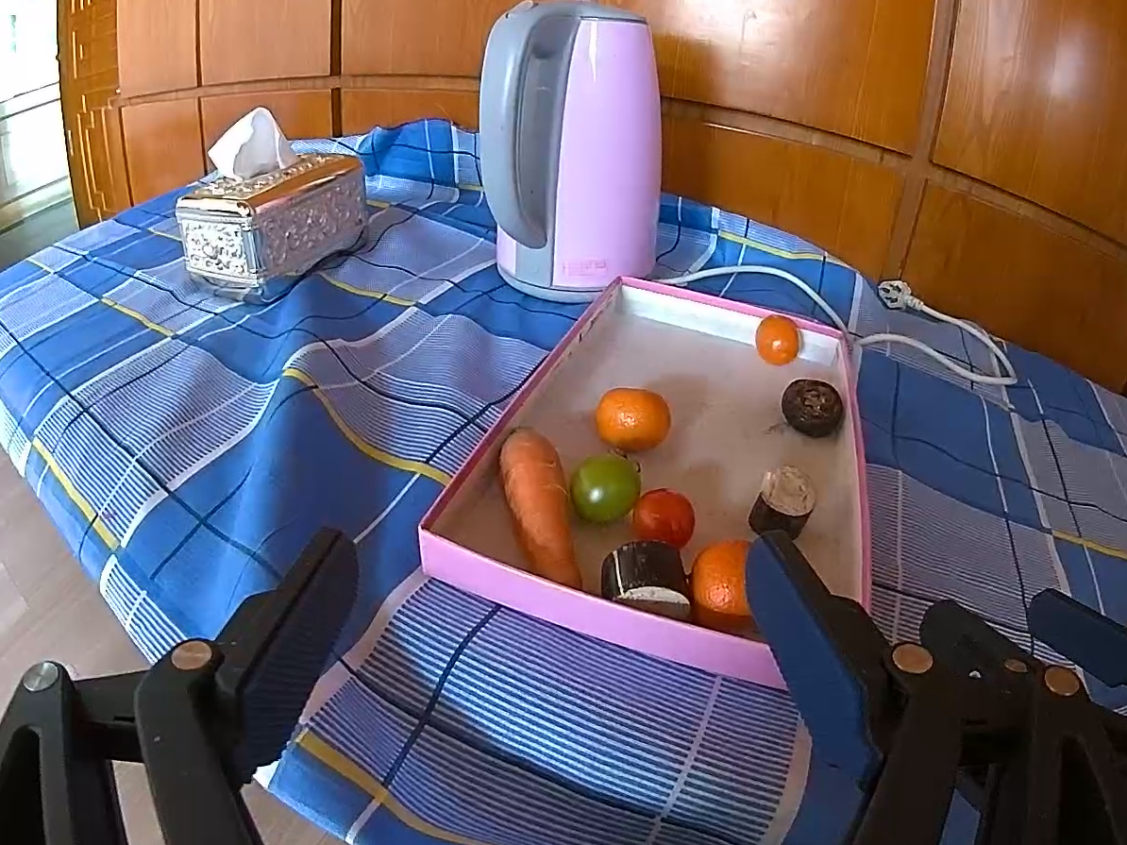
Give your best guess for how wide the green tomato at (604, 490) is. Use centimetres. 3 cm, roughly.
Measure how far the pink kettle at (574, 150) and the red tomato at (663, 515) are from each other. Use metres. They're about 0.28 m apart.
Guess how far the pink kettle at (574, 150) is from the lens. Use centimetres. Approximately 41 cm.
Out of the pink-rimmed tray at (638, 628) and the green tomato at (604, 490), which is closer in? The pink-rimmed tray sits closer.
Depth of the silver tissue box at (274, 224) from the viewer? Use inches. 18 in.
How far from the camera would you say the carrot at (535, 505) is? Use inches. Depth: 10 in.
